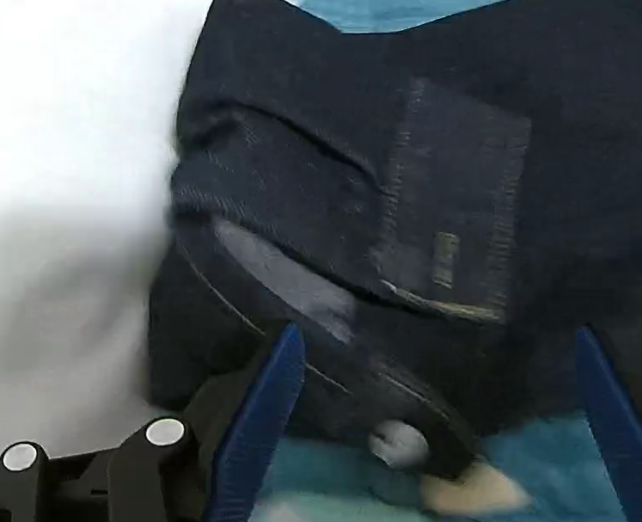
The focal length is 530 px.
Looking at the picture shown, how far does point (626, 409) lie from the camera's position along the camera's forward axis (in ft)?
0.250

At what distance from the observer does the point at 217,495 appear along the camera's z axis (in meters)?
0.075

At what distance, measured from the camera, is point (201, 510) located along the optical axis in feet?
0.237

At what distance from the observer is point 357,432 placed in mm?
142

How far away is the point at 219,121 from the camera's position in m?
0.151

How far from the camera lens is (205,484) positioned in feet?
0.250

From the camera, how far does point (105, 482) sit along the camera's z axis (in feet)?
0.265

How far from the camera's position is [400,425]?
0.139 m

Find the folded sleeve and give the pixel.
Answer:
(437, 191)
